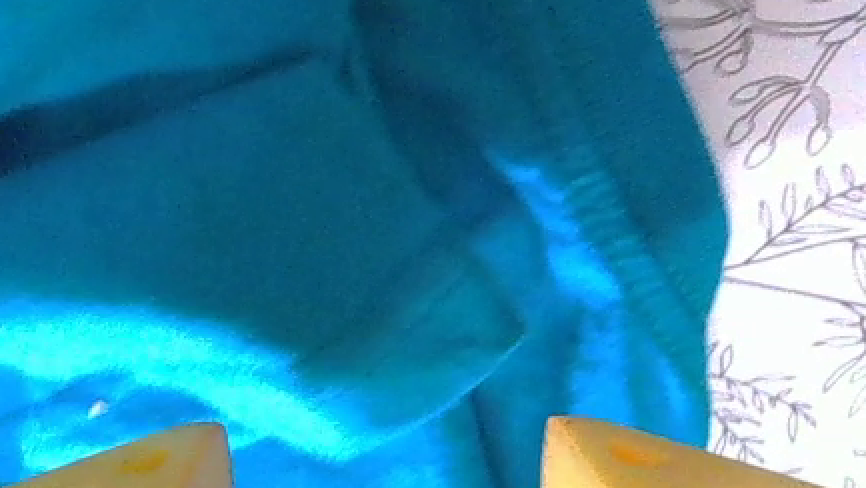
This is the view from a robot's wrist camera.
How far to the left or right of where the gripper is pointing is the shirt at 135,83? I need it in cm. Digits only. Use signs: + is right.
-3.3
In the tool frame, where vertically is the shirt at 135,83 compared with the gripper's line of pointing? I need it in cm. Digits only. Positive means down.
-3.7
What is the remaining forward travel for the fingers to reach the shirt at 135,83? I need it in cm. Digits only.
3.0
